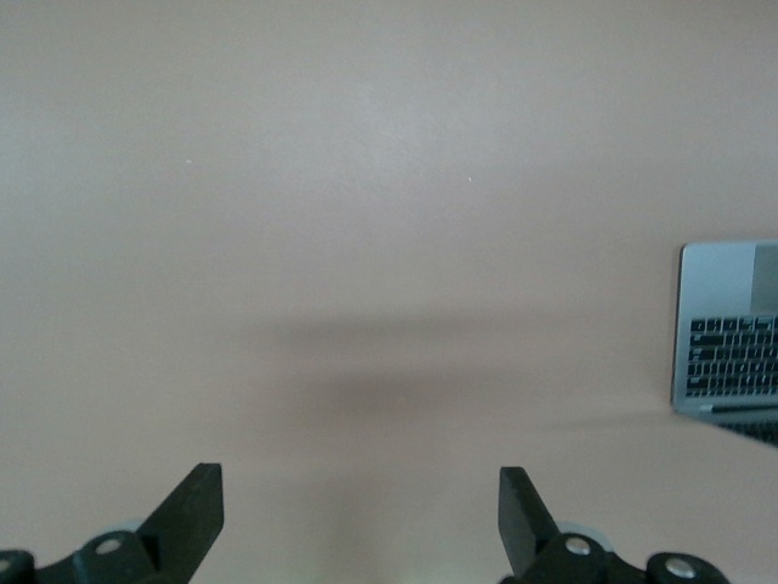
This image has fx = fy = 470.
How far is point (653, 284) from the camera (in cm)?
56.7
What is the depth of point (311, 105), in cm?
53.6
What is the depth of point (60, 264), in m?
0.572
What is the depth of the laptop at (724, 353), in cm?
59.2
